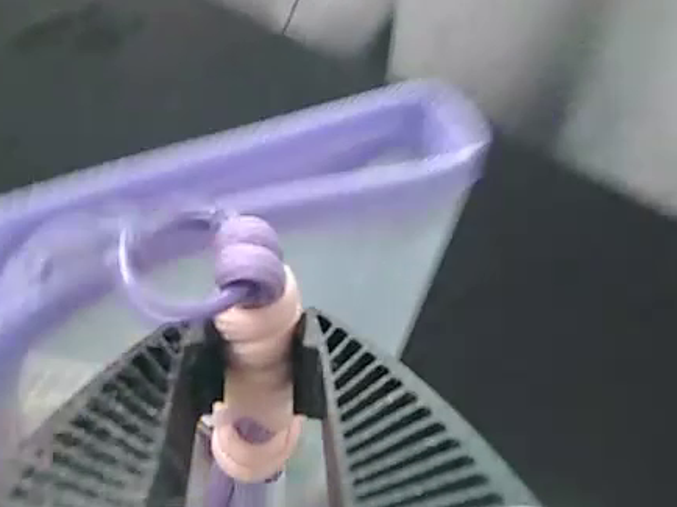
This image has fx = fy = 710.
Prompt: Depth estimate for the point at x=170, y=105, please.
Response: About 470 mm

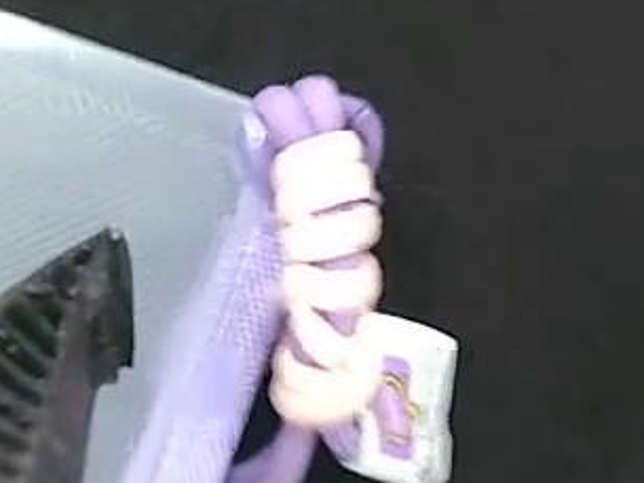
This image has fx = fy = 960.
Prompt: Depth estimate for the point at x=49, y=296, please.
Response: About 114 mm

